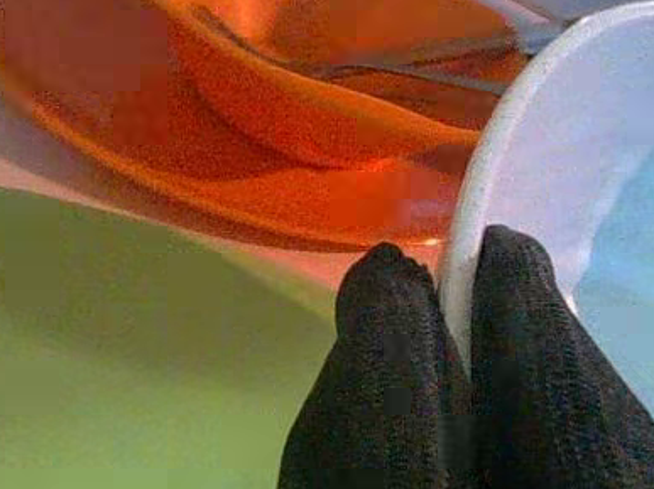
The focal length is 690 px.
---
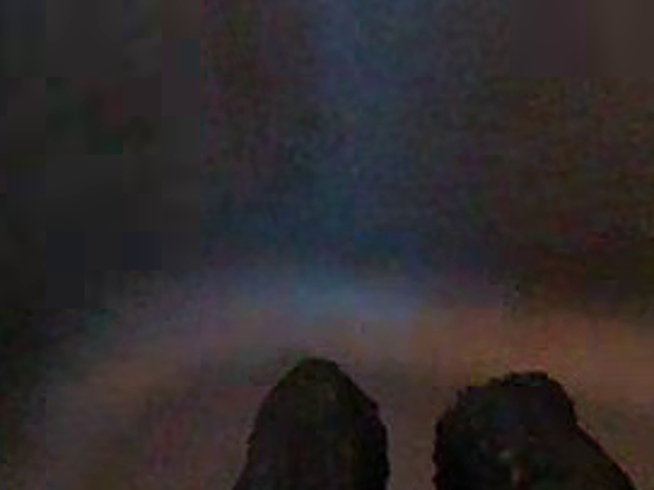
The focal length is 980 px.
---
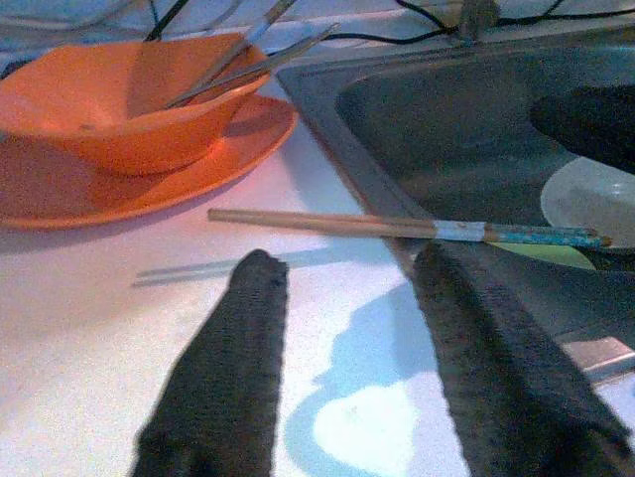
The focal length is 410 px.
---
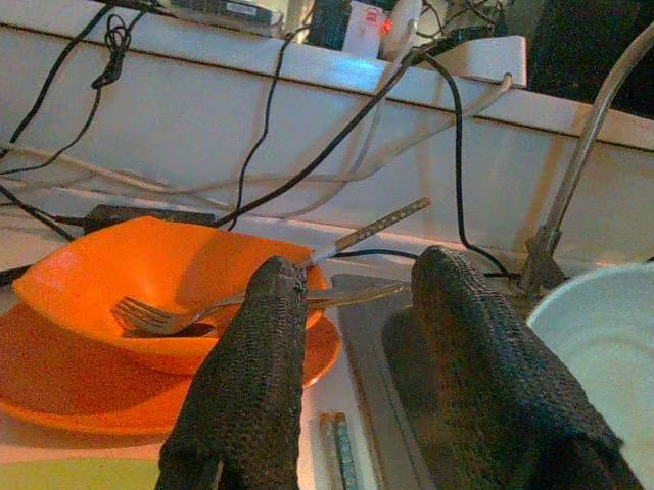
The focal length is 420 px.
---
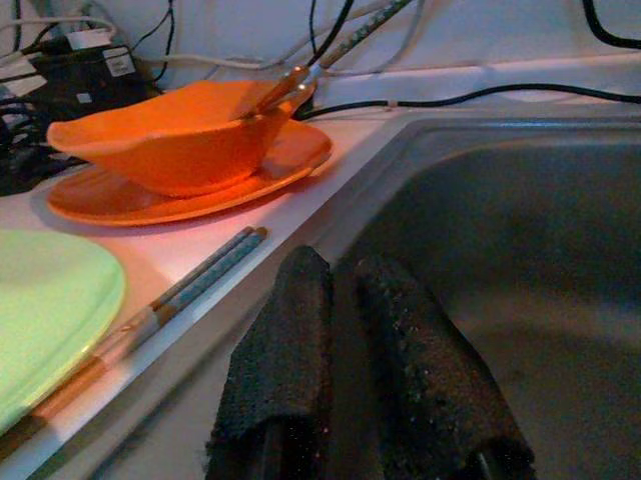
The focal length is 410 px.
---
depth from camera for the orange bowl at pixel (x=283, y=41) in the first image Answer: 33.5 cm
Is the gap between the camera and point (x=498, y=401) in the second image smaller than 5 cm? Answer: No
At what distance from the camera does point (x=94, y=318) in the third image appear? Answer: 19.1 cm
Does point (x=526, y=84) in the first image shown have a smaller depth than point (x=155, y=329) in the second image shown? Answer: Yes
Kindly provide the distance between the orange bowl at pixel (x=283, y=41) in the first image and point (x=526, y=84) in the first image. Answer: 25.4 cm
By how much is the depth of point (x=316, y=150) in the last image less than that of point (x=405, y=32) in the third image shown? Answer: 20.0 cm
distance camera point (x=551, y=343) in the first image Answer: 6.8 cm
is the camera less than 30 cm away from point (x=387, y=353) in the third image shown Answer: Yes
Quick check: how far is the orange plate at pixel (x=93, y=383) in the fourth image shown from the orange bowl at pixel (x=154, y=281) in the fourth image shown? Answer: 10.8 cm
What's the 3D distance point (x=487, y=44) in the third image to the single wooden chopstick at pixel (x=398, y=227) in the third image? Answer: 43.8 cm
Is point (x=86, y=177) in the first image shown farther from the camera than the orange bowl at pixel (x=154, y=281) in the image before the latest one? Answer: No
